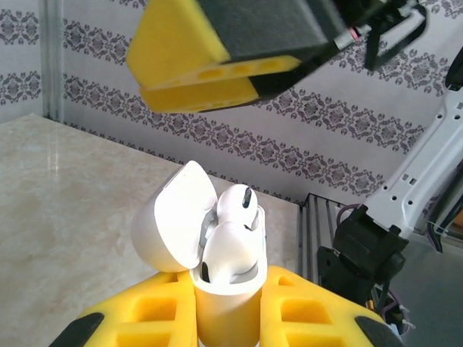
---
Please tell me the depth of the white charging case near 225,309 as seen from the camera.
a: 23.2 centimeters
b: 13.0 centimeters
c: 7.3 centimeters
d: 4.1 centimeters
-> c
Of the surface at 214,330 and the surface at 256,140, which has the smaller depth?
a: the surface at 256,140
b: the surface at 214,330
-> b
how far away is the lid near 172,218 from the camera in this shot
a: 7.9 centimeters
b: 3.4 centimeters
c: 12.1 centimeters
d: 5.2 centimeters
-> a
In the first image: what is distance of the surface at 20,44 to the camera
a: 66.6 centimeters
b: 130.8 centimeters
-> a
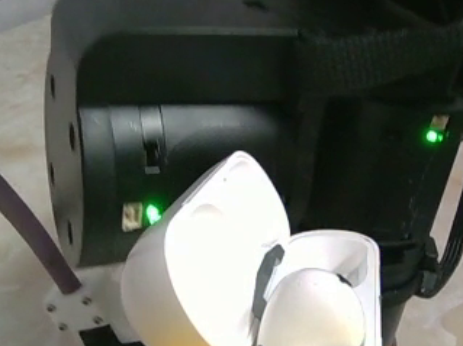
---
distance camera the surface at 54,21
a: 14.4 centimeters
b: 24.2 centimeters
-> a
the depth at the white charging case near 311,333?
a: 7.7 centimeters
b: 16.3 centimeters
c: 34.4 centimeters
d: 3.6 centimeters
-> a
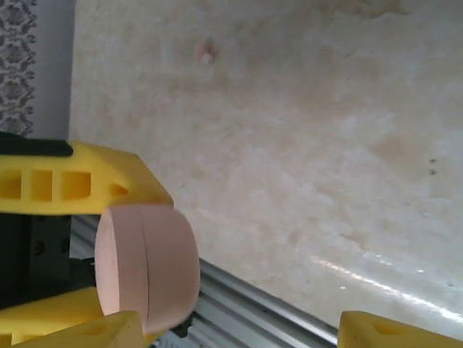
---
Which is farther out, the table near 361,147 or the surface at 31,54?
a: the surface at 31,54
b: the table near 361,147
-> a
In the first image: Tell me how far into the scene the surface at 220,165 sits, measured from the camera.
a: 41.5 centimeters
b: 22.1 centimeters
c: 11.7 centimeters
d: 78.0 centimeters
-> d
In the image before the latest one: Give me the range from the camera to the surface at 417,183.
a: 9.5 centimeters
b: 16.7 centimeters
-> b
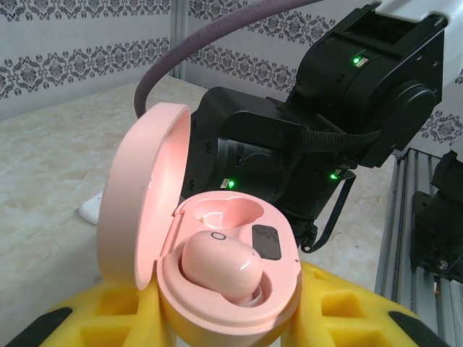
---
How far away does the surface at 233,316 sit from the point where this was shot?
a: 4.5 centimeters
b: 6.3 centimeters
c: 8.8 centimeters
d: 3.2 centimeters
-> b
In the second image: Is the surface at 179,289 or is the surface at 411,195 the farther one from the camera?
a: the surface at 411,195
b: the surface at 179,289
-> a
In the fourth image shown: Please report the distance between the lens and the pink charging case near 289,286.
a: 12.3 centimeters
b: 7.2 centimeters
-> b
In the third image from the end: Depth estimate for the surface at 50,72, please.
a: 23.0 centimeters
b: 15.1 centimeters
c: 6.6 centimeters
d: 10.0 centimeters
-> b
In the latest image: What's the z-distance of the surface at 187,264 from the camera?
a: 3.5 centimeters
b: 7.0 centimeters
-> b
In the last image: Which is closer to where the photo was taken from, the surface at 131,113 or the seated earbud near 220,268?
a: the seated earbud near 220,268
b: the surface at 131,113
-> a
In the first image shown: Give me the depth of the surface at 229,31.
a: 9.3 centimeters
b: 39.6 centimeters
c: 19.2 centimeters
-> a
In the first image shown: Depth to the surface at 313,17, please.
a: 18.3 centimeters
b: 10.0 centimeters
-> b
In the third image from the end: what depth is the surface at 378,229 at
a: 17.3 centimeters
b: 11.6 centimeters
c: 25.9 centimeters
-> a
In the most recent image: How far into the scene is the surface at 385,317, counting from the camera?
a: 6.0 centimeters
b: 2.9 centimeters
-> a
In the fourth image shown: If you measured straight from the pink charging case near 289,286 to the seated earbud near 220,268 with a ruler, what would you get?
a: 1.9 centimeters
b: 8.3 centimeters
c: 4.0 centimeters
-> a
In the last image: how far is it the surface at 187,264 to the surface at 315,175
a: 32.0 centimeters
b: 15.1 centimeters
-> b
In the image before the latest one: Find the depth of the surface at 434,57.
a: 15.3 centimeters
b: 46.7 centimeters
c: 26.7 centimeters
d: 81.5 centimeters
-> c
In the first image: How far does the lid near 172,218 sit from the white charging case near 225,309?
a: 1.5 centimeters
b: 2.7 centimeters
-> b
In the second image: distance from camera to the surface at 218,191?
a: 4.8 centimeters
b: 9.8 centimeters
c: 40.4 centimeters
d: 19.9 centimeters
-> b
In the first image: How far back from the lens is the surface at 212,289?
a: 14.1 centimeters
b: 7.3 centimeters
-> b
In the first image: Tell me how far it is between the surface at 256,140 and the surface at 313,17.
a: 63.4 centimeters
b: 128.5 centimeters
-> a
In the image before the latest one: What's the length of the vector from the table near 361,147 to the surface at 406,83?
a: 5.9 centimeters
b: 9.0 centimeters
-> a
